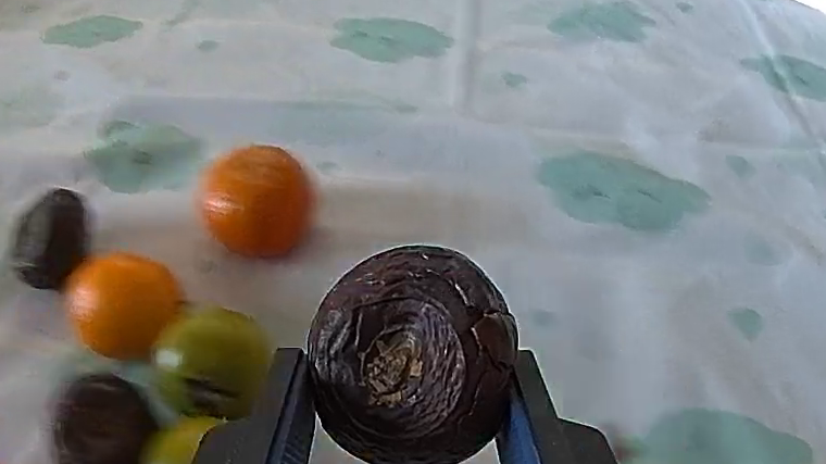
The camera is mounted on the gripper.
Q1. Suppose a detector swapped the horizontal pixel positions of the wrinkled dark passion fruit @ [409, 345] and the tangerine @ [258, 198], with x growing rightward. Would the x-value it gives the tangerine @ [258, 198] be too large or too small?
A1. too large

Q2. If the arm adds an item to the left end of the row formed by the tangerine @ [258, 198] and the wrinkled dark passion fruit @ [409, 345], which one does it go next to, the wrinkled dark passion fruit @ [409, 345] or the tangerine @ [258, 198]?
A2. the tangerine

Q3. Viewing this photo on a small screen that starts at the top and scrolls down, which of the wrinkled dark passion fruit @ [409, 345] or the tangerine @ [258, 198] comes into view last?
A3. the wrinkled dark passion fruit

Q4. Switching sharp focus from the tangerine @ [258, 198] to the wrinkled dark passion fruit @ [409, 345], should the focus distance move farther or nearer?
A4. nearer

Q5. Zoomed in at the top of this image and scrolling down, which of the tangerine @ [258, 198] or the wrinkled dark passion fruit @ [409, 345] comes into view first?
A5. the tangerine

